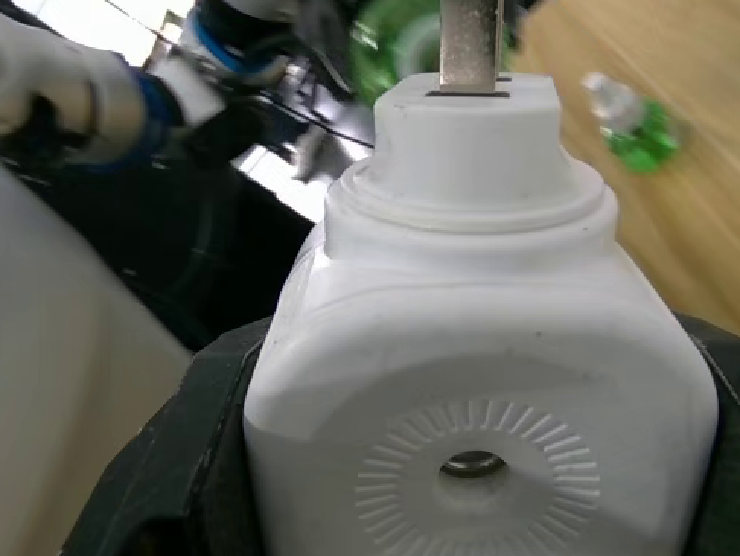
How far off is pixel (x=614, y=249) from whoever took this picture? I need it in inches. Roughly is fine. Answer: 3 inches
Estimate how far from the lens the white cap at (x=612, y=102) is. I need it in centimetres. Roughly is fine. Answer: 36 centimetres
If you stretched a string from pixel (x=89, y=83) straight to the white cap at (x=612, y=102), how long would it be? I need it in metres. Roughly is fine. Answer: 0.31 metres
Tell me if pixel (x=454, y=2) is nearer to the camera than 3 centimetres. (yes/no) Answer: no
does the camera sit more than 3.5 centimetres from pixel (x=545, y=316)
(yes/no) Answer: yes
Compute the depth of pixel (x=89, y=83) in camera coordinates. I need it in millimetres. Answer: 322 millimetres
